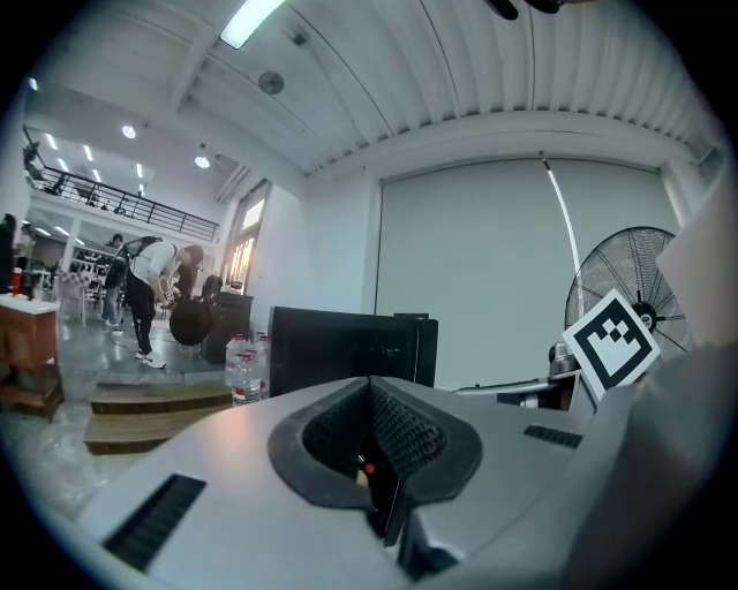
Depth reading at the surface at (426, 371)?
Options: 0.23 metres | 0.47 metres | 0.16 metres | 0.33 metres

0.47 metres

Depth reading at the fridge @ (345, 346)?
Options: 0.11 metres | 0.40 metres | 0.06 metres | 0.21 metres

0.40 metres

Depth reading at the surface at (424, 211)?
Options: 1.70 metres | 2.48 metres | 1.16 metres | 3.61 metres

1.70 metres

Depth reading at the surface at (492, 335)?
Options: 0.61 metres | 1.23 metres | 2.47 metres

1.23 metres

